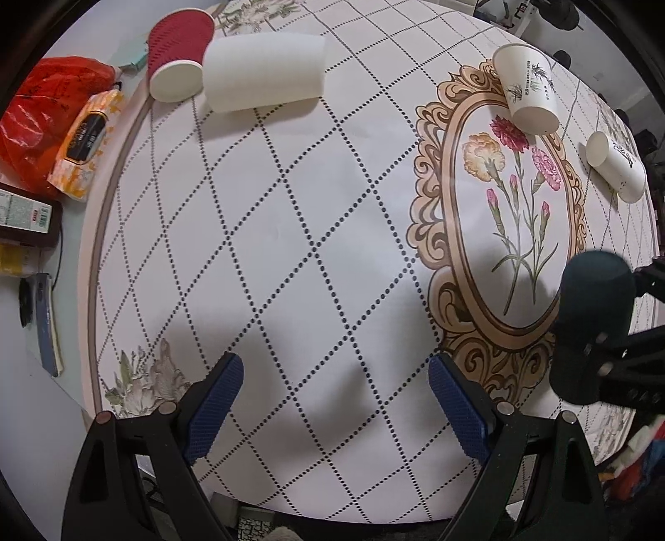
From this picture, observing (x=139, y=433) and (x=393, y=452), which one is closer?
(x=139, y=433)

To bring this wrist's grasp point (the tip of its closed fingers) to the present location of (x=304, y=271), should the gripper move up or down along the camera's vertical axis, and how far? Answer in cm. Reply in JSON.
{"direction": "up", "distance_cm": 4.3}

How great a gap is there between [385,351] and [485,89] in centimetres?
28.5

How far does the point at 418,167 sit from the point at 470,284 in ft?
0.32

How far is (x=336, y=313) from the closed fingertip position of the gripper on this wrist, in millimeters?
48

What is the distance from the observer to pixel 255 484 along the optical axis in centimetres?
17.3

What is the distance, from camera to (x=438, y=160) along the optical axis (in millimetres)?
178

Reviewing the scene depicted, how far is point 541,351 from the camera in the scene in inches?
6.66

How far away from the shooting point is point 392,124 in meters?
0.18

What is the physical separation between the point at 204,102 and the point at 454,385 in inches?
11.94

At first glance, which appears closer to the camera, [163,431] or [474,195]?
[163,431]

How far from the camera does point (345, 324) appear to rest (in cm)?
17.6

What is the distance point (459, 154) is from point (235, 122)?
0.649ft

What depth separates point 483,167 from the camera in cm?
17.6

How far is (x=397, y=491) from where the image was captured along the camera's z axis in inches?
6.65

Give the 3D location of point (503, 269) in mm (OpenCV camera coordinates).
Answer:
(136, -11, 173)

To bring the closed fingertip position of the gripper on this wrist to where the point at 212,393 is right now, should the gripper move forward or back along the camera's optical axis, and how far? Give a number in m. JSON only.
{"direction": "back", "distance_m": 0.051}

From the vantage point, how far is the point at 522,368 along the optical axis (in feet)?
0.56

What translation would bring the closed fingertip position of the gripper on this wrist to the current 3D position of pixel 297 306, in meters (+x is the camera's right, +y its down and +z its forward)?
(-0.026, -0.018, 0.047)

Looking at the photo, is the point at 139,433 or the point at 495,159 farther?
the point at 495,159

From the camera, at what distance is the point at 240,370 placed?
11.0cm

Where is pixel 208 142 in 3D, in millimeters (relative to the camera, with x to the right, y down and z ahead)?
(-113, -127, 185)

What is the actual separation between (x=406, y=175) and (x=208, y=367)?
0.708ft

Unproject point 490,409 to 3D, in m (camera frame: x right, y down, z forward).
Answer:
(0.052, 0.042, 0.065)

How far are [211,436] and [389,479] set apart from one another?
177 millimetres
